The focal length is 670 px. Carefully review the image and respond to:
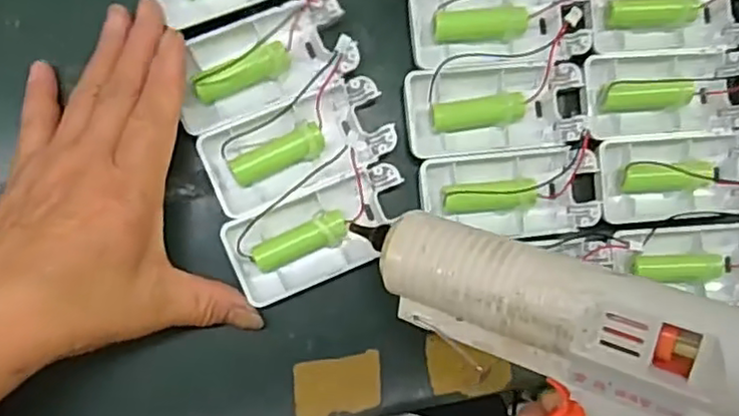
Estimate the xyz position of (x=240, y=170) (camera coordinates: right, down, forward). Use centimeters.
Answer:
(-6.4, -1.8, 33.7)

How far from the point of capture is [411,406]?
13.88 inches

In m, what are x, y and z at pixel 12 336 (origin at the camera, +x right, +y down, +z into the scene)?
(-0.144, 0.053, 0.271)

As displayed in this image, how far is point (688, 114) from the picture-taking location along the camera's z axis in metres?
0.377

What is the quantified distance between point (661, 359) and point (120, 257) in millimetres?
224

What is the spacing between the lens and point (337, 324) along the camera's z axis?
356 mm

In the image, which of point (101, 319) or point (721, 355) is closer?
point (721, 355)

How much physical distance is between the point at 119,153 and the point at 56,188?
3.1 centimetres

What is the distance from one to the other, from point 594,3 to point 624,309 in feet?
0.623

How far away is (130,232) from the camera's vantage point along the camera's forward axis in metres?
0.294

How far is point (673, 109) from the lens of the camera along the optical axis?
36.9 cm

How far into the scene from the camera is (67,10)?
1.150 feet

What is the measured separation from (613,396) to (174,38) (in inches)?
9.83

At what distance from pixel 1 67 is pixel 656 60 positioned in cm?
33.9

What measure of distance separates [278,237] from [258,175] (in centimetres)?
3.2

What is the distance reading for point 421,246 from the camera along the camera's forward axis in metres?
0.287

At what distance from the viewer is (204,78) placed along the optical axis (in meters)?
0.338

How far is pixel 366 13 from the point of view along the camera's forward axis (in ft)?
1.191

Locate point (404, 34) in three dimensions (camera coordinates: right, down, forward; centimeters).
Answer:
(1.9, -9.1, 36.3)
